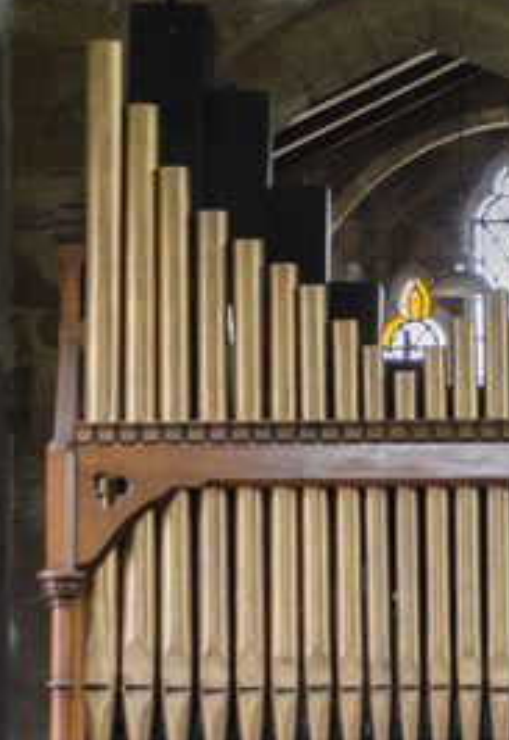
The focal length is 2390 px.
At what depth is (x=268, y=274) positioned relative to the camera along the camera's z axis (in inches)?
254

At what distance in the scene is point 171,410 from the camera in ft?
20.9

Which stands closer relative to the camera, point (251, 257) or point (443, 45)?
point (251, 257)

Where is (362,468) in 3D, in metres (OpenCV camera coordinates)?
(0.28, 0.26, 6.25)

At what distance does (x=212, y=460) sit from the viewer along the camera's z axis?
627 cm

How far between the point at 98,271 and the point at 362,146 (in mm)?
10018

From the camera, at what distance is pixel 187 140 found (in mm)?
6730

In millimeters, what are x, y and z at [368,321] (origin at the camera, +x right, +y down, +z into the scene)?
(312, -133, 6525)

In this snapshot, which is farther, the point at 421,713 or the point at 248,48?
the point at 248,48

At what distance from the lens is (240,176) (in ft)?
22.1

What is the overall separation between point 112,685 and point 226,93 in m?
1.71

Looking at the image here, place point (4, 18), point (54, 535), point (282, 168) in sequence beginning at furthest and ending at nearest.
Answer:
point (282, 168) > point (4, 18) > point (54, 535)

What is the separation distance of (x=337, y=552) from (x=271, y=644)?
0.30 m

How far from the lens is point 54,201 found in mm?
8314

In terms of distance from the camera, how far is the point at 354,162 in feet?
53.7

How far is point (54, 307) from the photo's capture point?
8270 millimetres

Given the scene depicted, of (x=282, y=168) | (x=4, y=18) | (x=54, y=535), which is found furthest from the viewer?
(x=282, y=168)

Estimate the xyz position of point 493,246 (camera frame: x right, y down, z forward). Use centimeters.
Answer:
(179, -93, 1784)

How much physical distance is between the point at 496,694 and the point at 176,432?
1.09m

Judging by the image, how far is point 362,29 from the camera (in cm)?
871

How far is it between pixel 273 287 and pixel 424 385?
480 mm

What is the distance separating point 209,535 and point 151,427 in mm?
330
